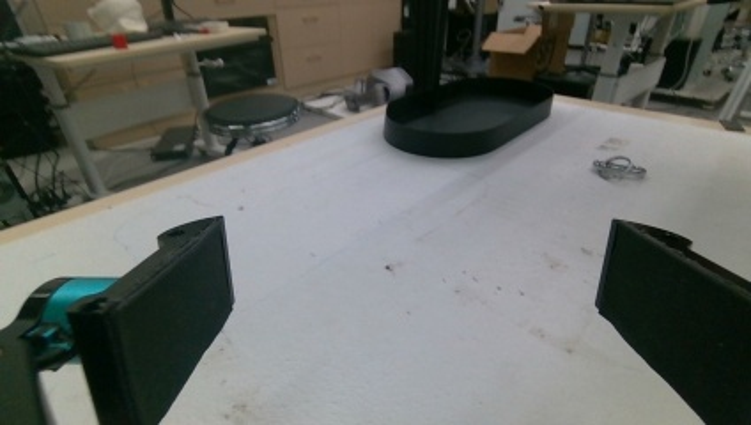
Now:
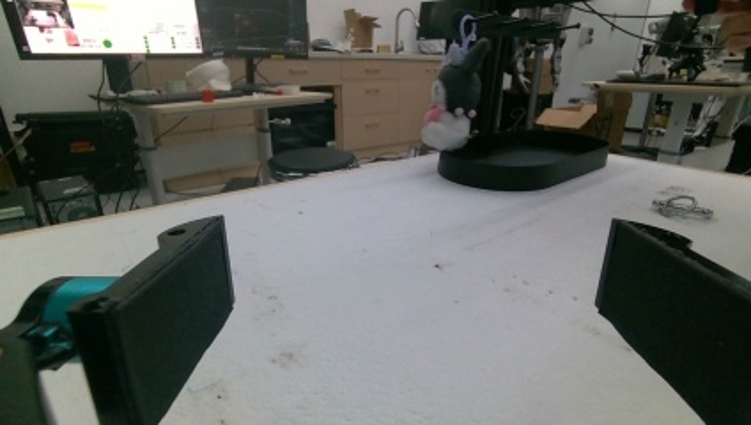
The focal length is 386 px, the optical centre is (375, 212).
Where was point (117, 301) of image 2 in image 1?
on the gripper
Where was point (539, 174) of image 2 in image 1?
[486, 138]
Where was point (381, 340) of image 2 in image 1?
[336, 373]
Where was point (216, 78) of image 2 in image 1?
[127, 17]
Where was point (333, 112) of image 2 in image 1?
[270, 46]
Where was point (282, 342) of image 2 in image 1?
[233, 390]
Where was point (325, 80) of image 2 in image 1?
[256, 10]
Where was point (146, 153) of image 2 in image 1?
[58, 111]
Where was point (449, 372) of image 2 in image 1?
[404, 404]
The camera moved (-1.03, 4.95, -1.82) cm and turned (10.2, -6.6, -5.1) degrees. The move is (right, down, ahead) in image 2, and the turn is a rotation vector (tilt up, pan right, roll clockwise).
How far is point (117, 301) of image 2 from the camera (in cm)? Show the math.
In image 1: it moves with the camera, so can't triangulate
Depth by eye ~ 5.4 cm
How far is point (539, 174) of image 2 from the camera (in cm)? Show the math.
In image 1: (486, 138)
Lens distortion: small
Without the rotation = (486, 138) rotated by (-10.2, 6.6, 5.1) degrees = (537, 218)
Parallax in y = 218 - 174 = 44 px
Pixels from centre = 218 - 212 = 6 px
Depth = (focal length * move down - pixels from centre * move ahead) / parallax = (386 * 4.95 - 6 * (-1.82)) / 44 = (1910.7 - (-10.92)) / 44 = 1921.62 / 44 = 43.7 cm
